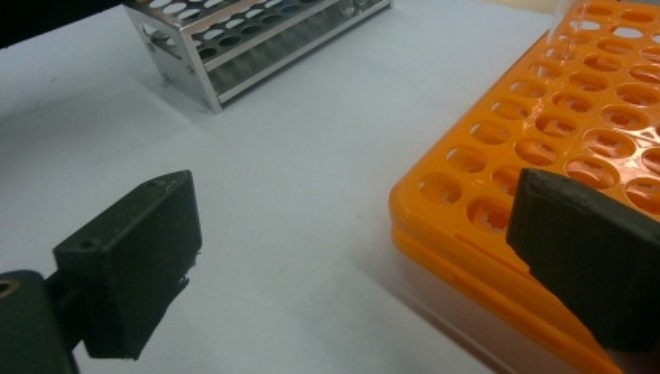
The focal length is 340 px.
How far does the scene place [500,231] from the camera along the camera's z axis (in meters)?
0.13

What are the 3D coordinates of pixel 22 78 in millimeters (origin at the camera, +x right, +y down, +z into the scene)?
(-338, -121, 371)

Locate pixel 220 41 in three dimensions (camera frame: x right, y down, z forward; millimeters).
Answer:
(-88, -120, 275)

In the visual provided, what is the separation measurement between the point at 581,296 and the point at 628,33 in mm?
230

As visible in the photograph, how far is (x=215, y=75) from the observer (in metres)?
0.27

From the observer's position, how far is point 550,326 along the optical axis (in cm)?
12.2

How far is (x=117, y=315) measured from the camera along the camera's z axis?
0.06 m

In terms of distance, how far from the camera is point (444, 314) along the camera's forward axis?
0.16 meters

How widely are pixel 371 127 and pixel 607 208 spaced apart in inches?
7.66

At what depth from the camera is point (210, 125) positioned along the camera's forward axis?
276 mm

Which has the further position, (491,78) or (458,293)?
(491,78)

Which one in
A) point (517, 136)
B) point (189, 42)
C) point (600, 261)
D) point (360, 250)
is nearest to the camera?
point (600, 261)

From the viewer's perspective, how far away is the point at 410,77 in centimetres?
29.0

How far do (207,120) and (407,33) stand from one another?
0.706ft

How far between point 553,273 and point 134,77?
393mm

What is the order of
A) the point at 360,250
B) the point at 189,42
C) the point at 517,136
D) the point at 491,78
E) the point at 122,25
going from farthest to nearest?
1. the point at 122,25
2. the point at 491,78
3. the point at 189,42
4. the point at 360,250
5. the point at 517,136

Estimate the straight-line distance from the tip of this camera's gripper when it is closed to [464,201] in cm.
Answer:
5.5

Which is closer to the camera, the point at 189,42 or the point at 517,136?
the point at 517,136

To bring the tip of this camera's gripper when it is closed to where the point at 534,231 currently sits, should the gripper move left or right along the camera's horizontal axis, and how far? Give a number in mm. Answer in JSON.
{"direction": "right", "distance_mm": 40}

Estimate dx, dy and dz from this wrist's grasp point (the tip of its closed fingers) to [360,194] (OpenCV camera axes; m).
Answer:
(0.011, -0.004, 0.099)

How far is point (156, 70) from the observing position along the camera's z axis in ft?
1.15

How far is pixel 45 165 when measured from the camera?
0.27 m

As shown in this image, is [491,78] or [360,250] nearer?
[360,250]

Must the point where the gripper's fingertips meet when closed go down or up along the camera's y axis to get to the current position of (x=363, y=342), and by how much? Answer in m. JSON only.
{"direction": "down", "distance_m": 0.062}

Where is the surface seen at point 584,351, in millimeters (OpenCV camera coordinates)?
(90, 57, 117)

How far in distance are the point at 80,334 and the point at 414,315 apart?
13.5 cm
